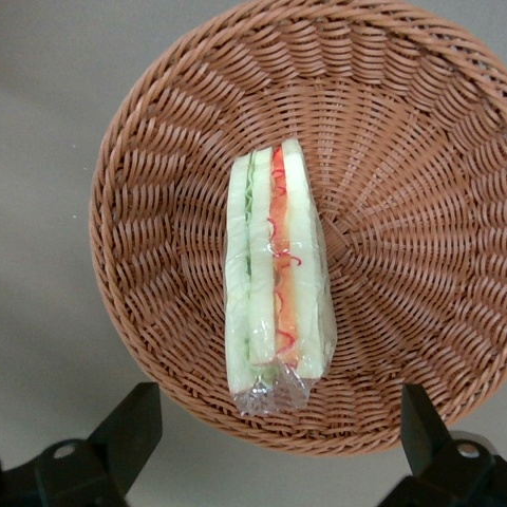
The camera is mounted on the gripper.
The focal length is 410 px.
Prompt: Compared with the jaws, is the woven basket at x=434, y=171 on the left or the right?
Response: Right

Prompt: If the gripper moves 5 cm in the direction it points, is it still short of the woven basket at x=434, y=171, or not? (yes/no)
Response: Yes

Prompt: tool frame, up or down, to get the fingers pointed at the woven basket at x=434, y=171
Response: Up

